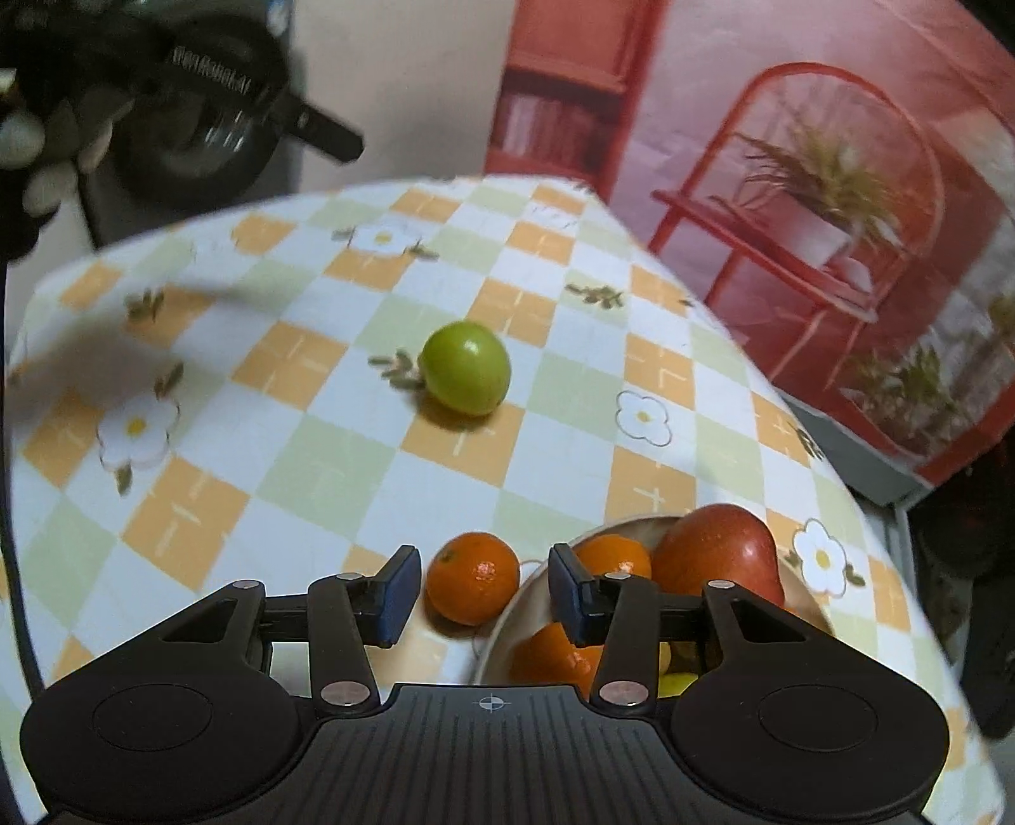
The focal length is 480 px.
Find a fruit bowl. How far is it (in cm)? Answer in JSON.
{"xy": [526, 611], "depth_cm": 18.0}
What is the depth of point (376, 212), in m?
0.365
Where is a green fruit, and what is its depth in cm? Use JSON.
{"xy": [463, 362], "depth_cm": 22.8}
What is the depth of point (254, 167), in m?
0.885
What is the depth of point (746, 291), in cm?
68.6
